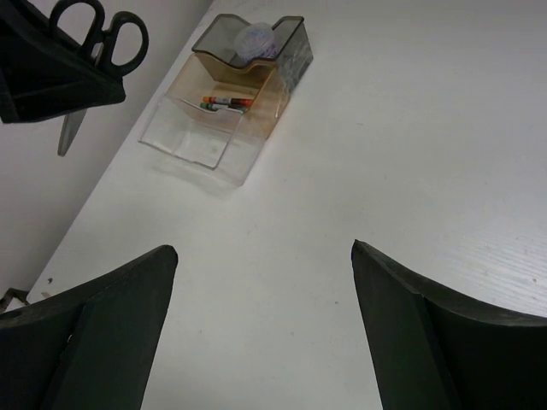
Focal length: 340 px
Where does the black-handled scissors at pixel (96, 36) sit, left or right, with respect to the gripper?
The black-handled scissors at pixel (96, 36)? left.
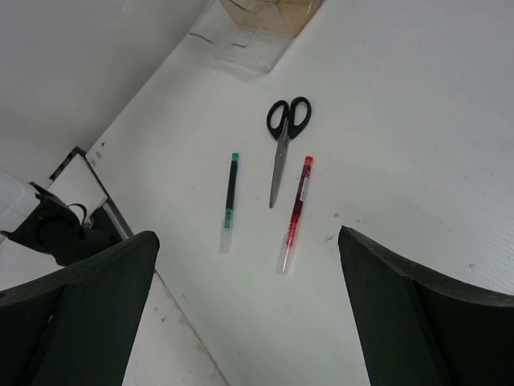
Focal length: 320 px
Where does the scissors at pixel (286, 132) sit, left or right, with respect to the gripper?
The scissors at pixel (286, 132)? right.
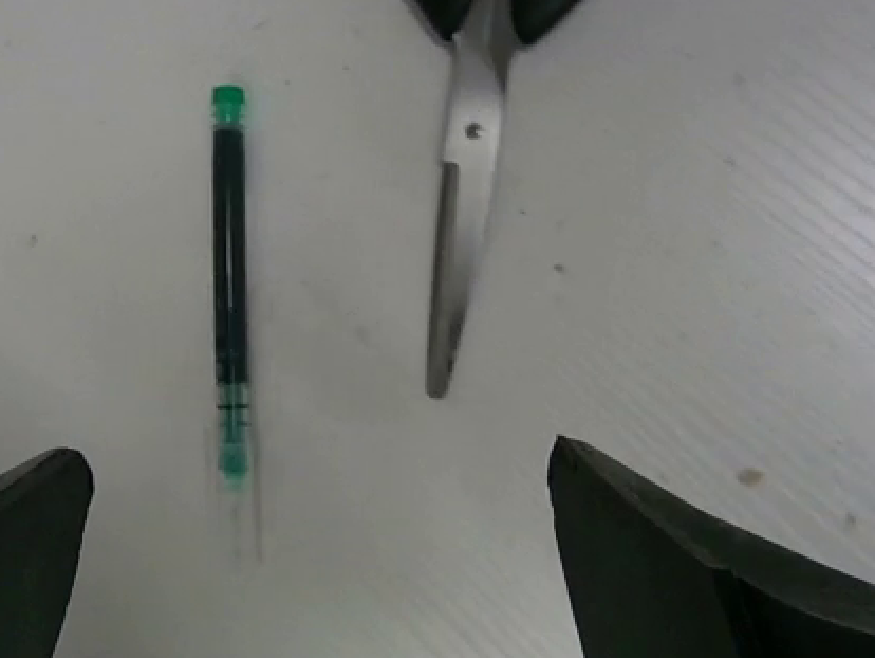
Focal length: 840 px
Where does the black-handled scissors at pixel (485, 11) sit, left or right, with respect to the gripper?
The black-handled scissors at pixel (485, 11)? right.
